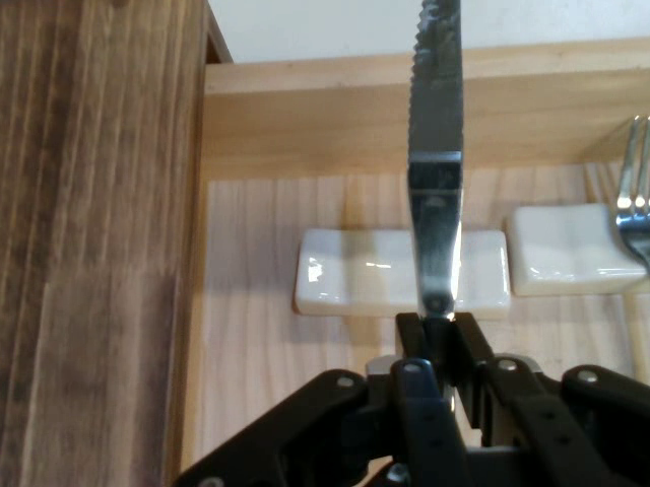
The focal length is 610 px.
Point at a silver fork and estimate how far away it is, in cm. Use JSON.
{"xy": [633, 207], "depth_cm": 29.0}
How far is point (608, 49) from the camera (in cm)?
25.3
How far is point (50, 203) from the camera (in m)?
0.234
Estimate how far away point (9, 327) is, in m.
0.219
